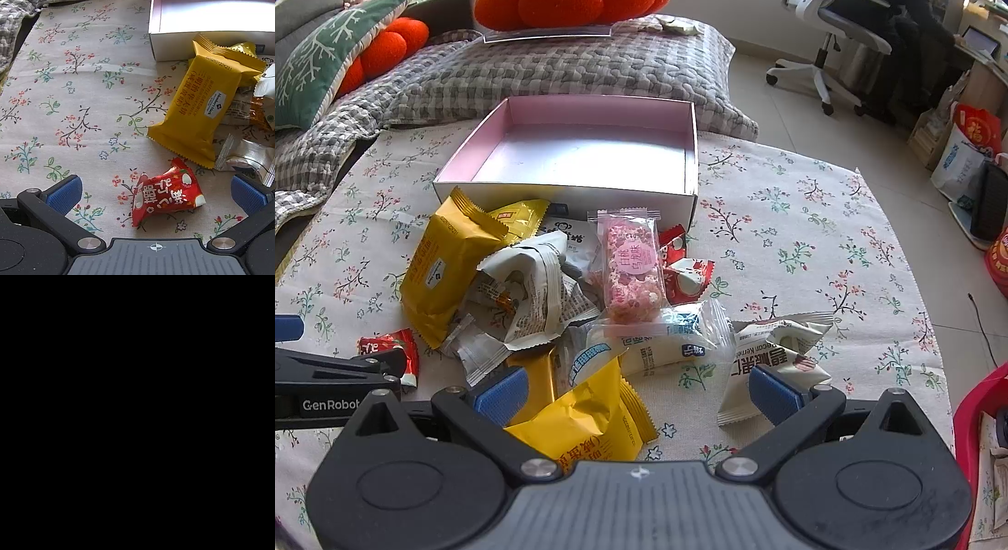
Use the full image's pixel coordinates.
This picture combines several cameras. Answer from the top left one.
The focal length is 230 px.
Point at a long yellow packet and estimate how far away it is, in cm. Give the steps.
Position in the image: (193, 105)
Edge pixels: (177, 154), (224, 56)
Size in pixels = √((224 − 177)² + (154 − 56)²) = 109 px
Real size ≈ 10.1 cm
Depth = focal length × real size ÷ size in pixels = 230 × 10.1 ÷ 109 = 21.3 cm
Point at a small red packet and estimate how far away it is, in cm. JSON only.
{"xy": [165, 194], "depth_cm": 17.3}
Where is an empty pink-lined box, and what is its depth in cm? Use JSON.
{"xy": [230, 10], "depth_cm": 33.4}
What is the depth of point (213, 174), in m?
0.210
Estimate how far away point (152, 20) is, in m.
0.277
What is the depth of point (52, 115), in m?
0.268
